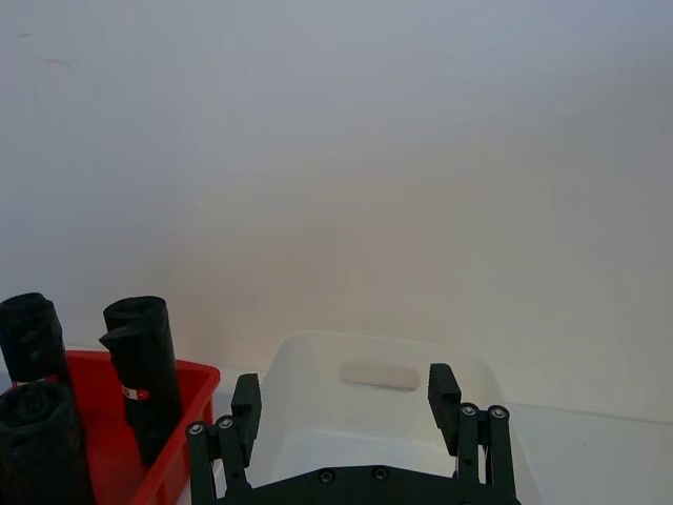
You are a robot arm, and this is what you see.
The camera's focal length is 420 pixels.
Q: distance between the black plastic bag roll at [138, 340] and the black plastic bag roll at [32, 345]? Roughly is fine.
9cm
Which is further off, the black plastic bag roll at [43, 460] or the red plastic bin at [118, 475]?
the red plastic bin
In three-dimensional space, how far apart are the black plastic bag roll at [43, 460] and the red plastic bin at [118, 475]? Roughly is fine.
18cm
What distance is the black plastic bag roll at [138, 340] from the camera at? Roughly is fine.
32cm
